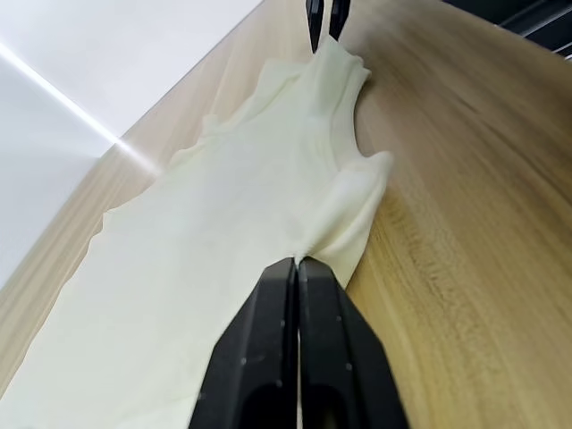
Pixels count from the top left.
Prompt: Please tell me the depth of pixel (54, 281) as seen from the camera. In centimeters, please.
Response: 39.8 cm

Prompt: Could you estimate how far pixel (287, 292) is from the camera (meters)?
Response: 0.073 m

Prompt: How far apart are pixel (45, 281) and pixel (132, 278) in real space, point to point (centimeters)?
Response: 31.7 cm

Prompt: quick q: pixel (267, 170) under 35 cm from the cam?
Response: yes

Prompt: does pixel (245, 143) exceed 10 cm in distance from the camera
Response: yes

